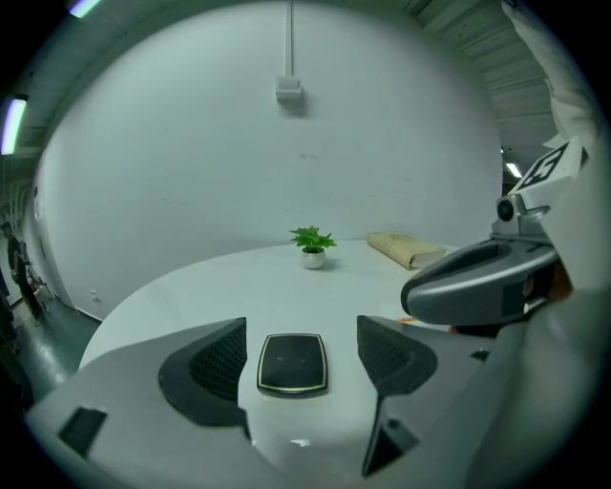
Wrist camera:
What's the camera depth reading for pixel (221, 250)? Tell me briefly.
The depth is 0.538 metres.

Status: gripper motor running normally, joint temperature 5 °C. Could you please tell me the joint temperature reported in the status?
5 °C

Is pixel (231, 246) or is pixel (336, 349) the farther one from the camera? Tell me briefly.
Pixel (231, 246) is farther.

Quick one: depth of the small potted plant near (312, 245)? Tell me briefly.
0.317 metres, roughly.

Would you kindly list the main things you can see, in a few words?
Potted plant, beige book-like object, dark pad, table, grippers

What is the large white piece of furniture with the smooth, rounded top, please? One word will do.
Table

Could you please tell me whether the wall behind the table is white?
Yes, it is.

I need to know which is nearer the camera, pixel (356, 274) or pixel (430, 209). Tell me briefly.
The closer one is pixel (356, 274).

